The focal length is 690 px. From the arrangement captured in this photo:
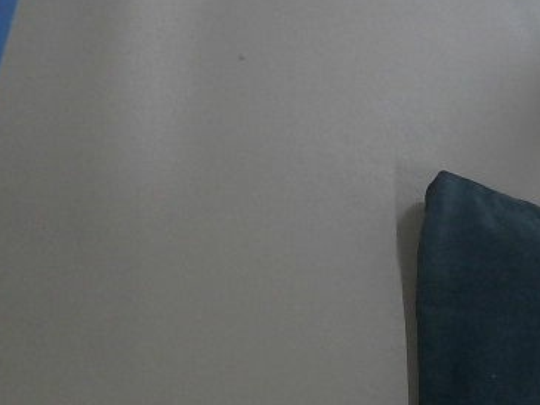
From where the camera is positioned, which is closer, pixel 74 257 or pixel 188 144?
pixel 74 257

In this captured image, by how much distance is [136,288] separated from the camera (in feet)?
1.051

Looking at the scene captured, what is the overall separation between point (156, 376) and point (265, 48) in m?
0.194

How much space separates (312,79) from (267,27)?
4.0cm

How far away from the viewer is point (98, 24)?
377 millimetres

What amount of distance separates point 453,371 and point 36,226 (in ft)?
0.689

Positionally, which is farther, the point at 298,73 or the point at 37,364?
the point at 298,73

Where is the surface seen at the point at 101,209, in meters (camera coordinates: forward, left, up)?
(0.333, 0.078, -0.003)

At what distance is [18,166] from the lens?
1.091ft

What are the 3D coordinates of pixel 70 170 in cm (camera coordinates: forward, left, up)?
(33.7, 9.3, 1.5)

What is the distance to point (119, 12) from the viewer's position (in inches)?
15.08

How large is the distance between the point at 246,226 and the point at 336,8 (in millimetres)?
160

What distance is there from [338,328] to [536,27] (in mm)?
268

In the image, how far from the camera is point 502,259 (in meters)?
0.370

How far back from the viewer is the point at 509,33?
1.491 feet

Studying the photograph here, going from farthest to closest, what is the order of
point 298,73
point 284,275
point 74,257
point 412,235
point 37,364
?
point 298,73 → point 412,235 → point 284,275 → point 74,257 → point 37,364

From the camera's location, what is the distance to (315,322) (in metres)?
0.334

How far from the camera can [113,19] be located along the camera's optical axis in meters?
0.380

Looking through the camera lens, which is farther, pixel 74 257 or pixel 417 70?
pixel 417 70

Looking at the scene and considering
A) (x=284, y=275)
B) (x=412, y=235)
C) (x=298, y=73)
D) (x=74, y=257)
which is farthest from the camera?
(x=298, y=73)

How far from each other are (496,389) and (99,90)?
250 millimetres

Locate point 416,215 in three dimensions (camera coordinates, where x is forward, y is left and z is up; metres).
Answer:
(0.376, -0.081, -0.007)

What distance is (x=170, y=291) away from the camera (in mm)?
324
